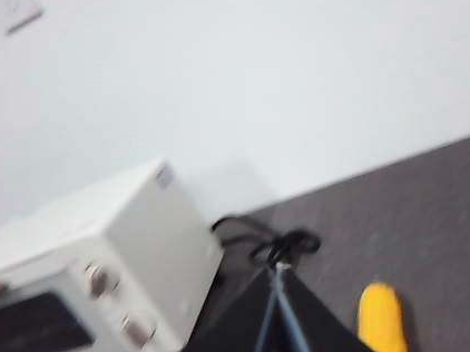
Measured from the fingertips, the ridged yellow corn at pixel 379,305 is 37 centimeters away.
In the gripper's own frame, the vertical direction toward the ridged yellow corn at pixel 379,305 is down.
